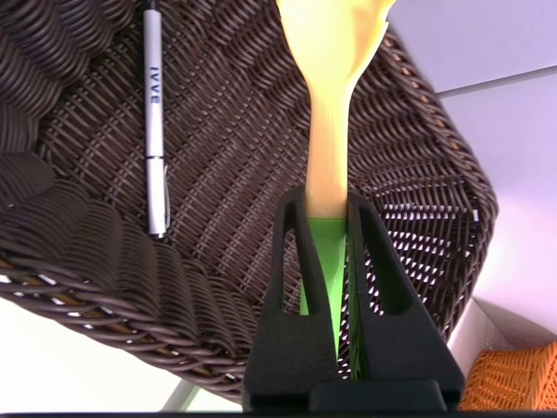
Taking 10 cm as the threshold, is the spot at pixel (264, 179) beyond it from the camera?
yes

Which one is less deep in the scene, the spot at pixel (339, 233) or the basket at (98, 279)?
the spot at pixel (339, 233)

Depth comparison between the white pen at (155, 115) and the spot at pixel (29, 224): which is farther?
the white pen at (155, 115)

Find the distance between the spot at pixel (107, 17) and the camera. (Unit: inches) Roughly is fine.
8 in

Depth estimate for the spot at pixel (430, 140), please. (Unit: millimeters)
245 mm

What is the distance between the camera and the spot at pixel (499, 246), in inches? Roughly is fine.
13 in

